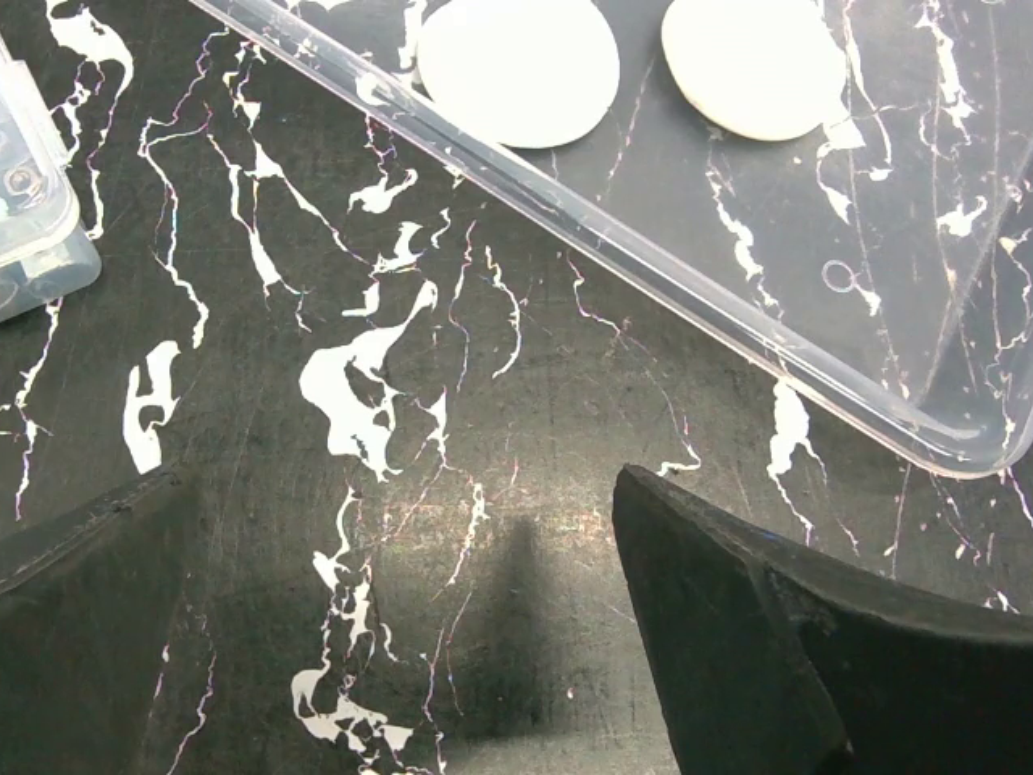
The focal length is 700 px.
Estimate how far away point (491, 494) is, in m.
0.186
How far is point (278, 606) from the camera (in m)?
0.173
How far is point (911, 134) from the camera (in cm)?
23.4
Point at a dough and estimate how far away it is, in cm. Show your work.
Position in the image: (515, 55)
Endpoints: (420, 74), (617, 74)
Size in the image = 617 − 420 = 197 px
Real size ≈ 6.2 cm
Depth = focal length × real size / size in the image = 700 × 6.2 / 197 = 22.0 cm
